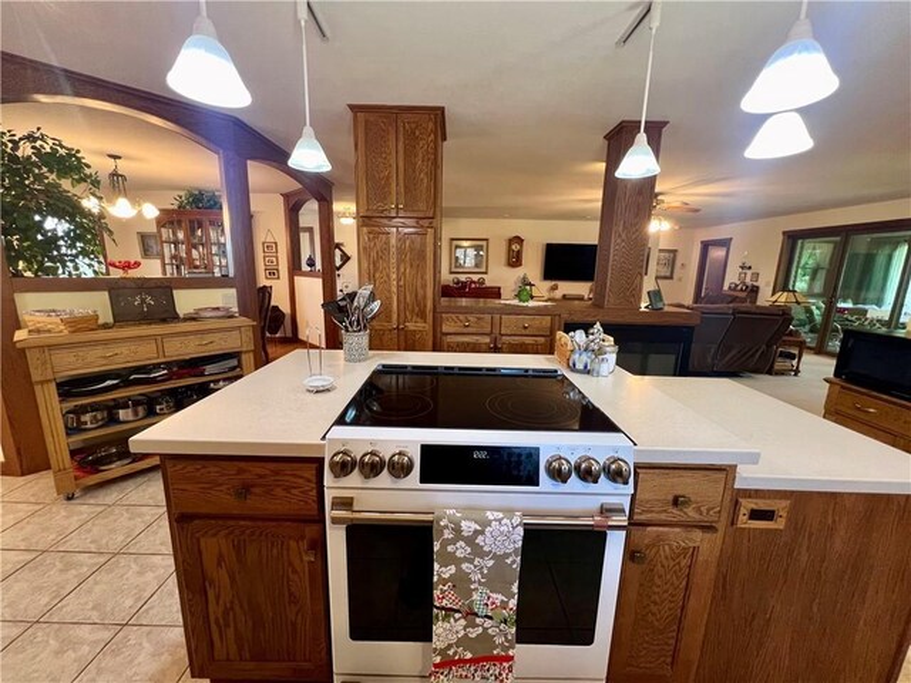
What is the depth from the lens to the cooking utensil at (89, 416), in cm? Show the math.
Edge pixels: (63, 419), (109, 414)
True span across the view ≈ 26.8 cm
Apparent span = sqrt((109 - 63)^2 + (419 - 414)^2) = 46 px
Focal length ≈ 360 px
Depth = focal length * true span / apparent span = 360 * 26.8 / 46 = 209.7 cm
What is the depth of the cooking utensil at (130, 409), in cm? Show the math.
Edge pixels: (112, 410), (148, 410)
True span across the view ≈ 21.8 cm
Apparent span = 148 - 112 = 36 px
Depth = focal length * true span / apparent span = 360 * 21.8 / 36 = 218.0 cm
